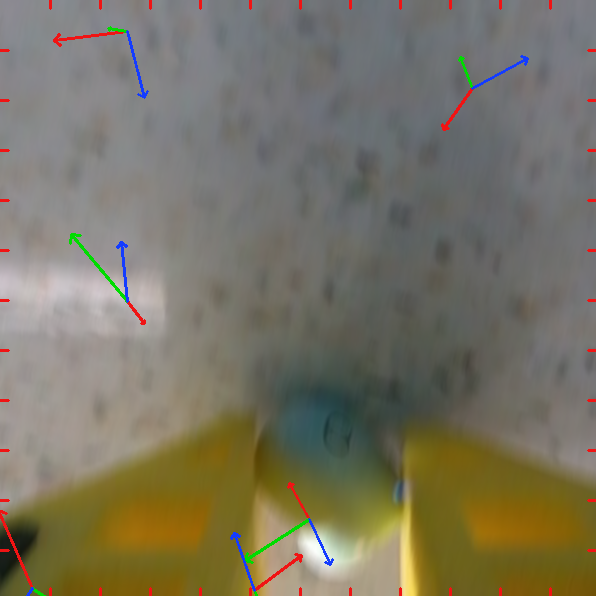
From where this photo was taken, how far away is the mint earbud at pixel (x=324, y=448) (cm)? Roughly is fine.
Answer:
9 cm.
